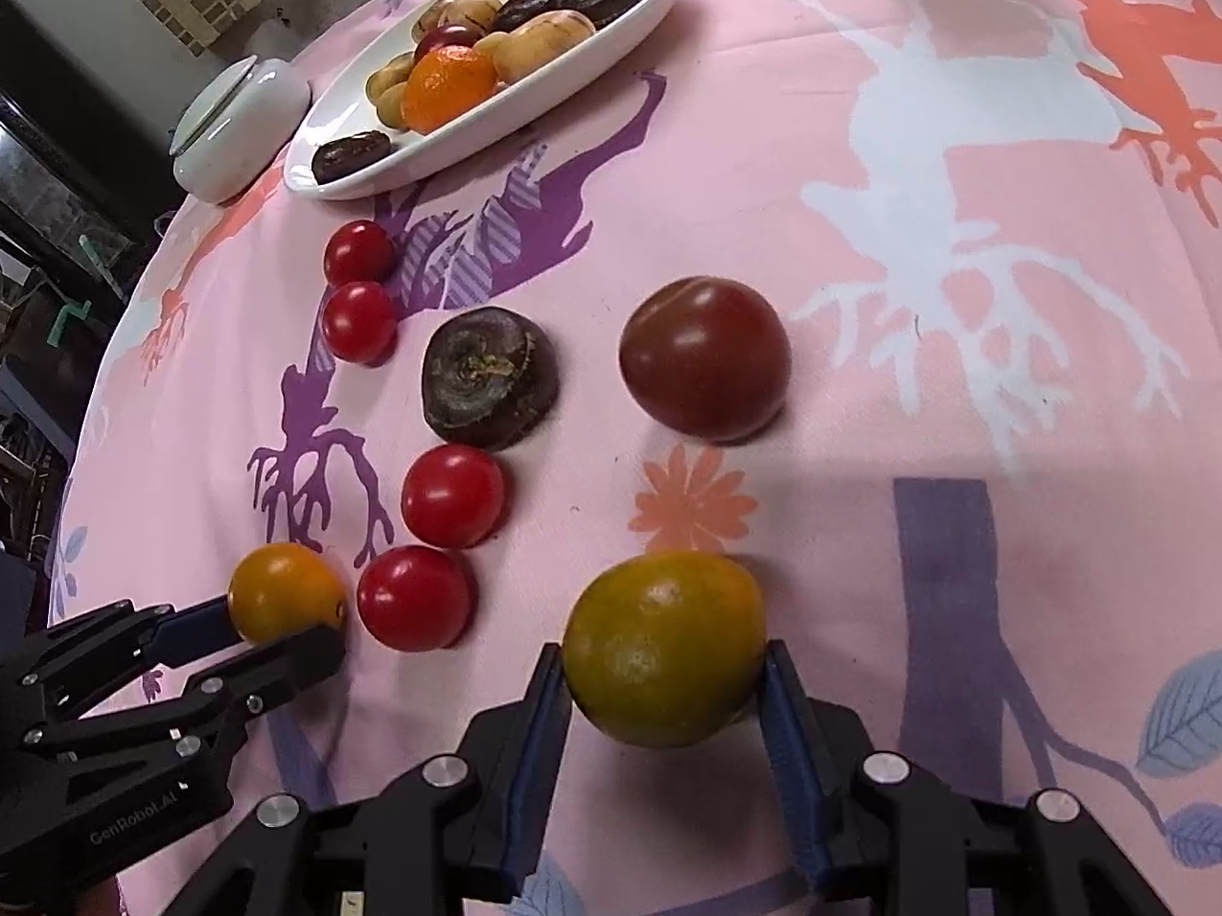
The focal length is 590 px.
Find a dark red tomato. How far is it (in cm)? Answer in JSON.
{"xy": [454, 487], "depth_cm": 14.8}
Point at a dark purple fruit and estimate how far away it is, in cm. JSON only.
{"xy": [492, 370], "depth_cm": 15.5}
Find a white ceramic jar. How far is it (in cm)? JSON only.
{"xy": [242, 120], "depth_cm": 28.8}
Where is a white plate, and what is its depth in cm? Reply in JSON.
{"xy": [502, 110], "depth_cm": 18.3}
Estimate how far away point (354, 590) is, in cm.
17.5
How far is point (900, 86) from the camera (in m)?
0.160
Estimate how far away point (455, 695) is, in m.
0.153
